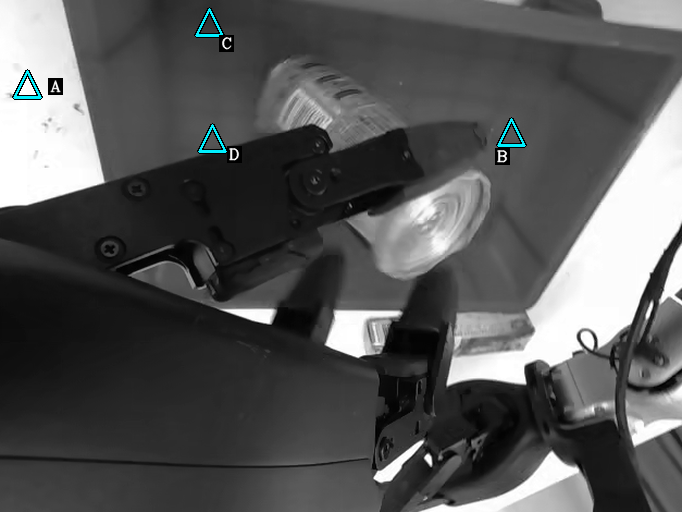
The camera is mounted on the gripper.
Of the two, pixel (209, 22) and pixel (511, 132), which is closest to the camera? pixel (209, 22)
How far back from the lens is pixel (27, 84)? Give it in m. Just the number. 0.217
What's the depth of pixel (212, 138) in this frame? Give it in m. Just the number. 0.250
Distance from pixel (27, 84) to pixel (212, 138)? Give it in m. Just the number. 0.092
